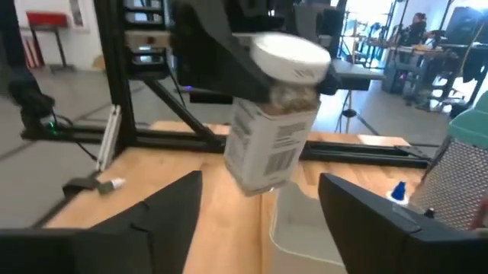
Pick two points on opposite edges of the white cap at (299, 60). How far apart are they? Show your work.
Physical size ≈ 4.2 cm
Edge pixels: (251, 49), (327, 67)
Size in the image = √((327 − 251)² + (67 − 49)²) = 78 px
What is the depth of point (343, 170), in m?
0.566
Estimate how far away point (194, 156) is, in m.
0.597
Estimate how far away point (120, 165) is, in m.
0.549
